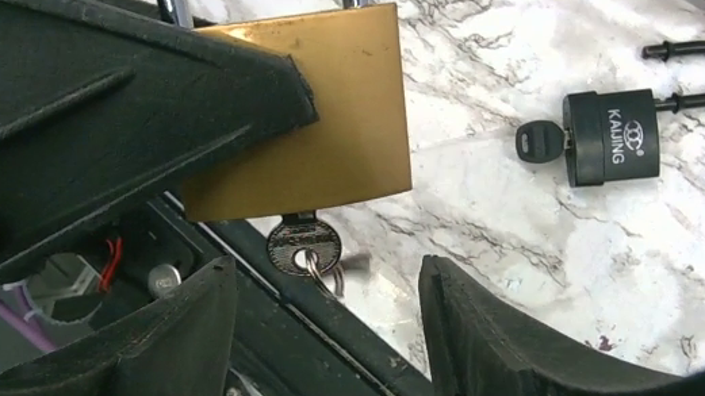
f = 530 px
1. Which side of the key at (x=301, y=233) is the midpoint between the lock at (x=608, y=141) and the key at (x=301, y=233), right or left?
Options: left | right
right
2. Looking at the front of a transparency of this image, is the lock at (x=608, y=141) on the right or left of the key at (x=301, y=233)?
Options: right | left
right
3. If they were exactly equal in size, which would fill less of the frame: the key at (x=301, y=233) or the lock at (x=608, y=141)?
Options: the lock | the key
the lock
